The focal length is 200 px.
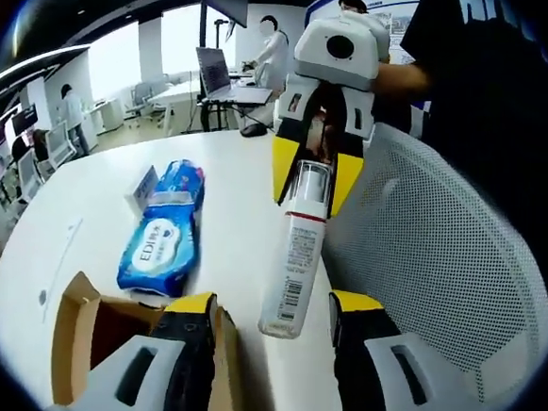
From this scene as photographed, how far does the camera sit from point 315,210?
12.5 cm

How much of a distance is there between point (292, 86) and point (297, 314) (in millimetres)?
180

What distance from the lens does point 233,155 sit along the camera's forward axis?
0.561 m

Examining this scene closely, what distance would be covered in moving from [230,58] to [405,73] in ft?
14.740

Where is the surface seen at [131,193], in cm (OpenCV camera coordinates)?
(-28.1, -2.3, 32.0)

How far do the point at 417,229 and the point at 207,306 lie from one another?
0.769ft

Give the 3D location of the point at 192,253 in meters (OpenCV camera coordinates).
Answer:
(-0.124, 0.072, 0.280)

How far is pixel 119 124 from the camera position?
10.783 ft

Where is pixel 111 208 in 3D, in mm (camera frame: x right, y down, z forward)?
(-401, 8, 372)

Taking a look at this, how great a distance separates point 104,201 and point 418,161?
0.670 m

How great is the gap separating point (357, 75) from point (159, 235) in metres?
0.344

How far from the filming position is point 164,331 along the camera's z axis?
6.2cm

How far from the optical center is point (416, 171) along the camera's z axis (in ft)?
0.674

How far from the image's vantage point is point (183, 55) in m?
3.178

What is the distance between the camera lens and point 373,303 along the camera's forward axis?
0.285 feet

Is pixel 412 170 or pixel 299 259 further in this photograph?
pixel 412 170

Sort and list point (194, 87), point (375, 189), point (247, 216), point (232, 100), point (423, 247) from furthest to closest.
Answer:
1. point (194, 87)
2. point (232, 100)
3. point (247, 216)
4. point (375, 189)
5. point (423, 247)

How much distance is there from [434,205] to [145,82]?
4724 mm

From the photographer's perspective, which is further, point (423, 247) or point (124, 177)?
point (124, 177)

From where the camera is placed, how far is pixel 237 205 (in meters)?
0.399

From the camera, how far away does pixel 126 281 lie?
214 mm

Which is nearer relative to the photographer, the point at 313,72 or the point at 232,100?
the point at 313,72

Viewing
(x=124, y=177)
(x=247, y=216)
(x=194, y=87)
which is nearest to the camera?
(x=247, y=216)
